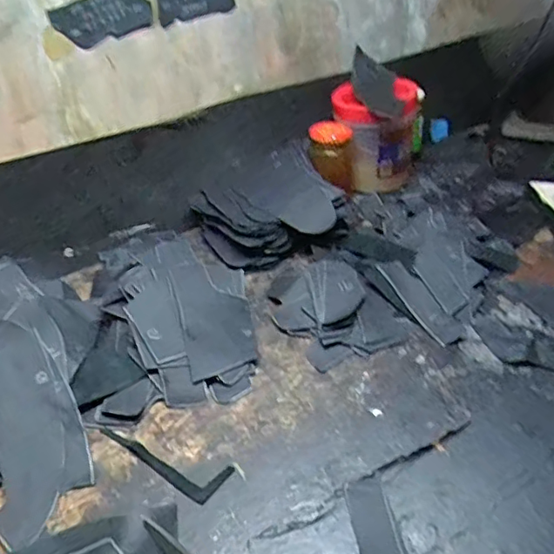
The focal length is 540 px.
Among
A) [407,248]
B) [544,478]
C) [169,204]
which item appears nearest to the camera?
[544,478]

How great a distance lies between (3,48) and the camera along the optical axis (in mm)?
629

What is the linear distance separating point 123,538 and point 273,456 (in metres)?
0.254

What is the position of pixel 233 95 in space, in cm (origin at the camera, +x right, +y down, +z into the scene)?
(-6.2, -26.3, 78.9)

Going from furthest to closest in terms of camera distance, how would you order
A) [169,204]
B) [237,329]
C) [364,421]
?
[169,204]
[237,329]
[364,421]

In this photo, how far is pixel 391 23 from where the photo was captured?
2.723 feet

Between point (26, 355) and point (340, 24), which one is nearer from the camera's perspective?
point (26, 355)

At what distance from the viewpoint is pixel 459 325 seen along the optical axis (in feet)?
1.885

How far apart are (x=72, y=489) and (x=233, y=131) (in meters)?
0.534

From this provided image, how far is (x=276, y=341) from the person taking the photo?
23.31 inches

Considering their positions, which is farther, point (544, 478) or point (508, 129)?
point (508, 129)

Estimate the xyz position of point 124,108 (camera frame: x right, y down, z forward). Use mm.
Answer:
(-202, -224, 725)

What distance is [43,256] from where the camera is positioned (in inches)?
30.37

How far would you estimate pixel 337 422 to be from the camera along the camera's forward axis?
19.55 inches

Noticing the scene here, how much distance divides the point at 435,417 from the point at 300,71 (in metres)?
0.543

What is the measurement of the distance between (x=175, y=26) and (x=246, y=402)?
0.492m

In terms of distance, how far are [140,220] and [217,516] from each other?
47.7cm

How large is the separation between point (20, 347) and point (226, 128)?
43.1 centimetres

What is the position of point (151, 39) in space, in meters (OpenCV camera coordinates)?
(-0.162, -0.305, 0.700)

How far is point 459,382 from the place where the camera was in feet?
1.715

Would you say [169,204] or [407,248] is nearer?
[407,248]

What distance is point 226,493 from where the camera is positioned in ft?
1.470

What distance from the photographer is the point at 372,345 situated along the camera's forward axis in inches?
22.27
